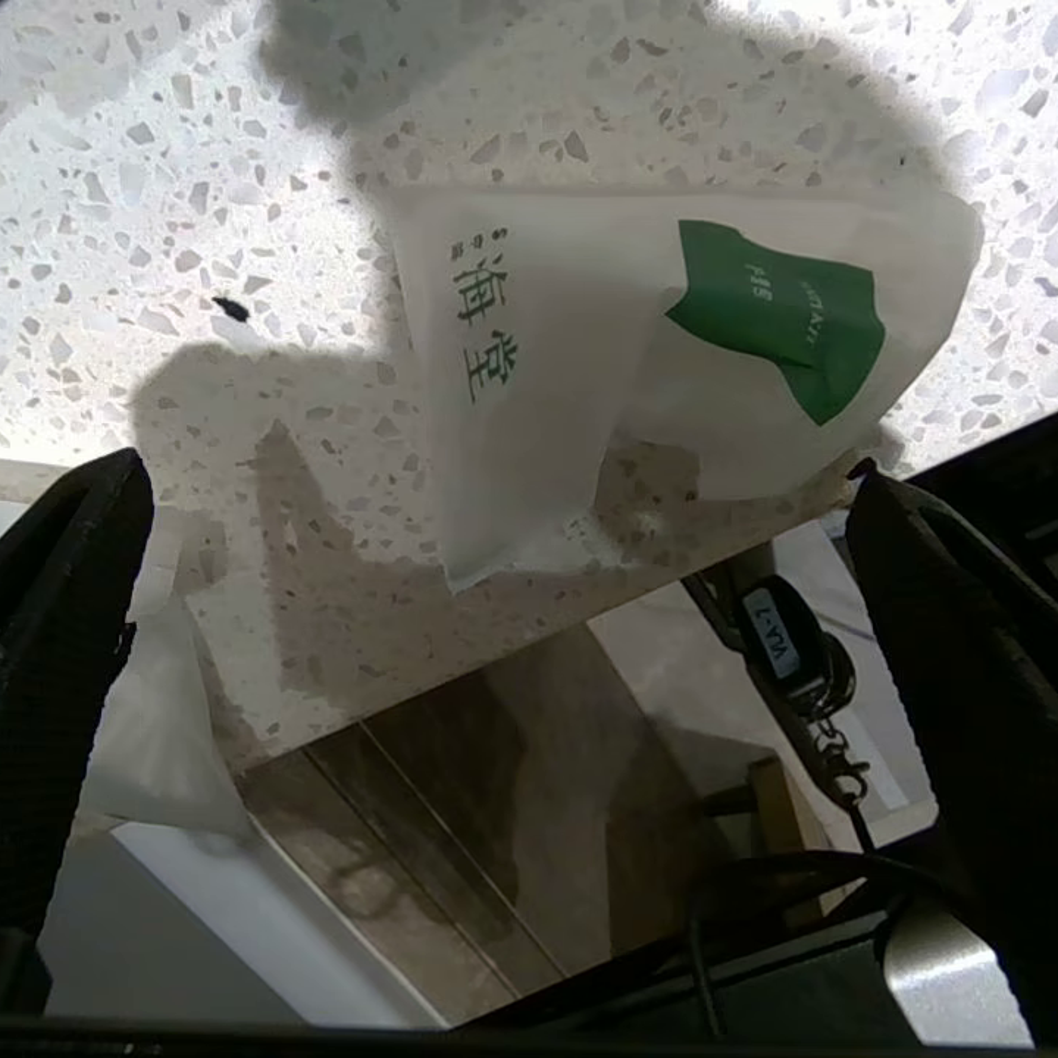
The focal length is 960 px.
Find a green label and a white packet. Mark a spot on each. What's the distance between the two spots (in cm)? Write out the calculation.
Green label: pixel (778, 306), depth ≈ 11.7 cm
White packet: pixel (711, 321), depth ≈ 11.7 cm
Gap across the image ≈ 0.8 cm
Depth gap = 11.7 − 11.7 = 0.0 cm
Total distance = √(gap across the image² + depth gap²) = √(0.8² + 0.0²) = 0.8 cm
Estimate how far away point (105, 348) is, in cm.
17.3
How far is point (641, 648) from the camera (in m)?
1.251
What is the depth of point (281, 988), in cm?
64.0
